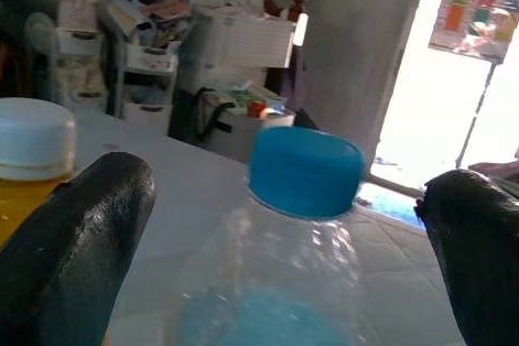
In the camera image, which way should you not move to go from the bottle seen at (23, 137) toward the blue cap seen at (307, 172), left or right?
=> Left
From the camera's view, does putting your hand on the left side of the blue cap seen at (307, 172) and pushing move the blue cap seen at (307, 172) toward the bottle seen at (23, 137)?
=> No
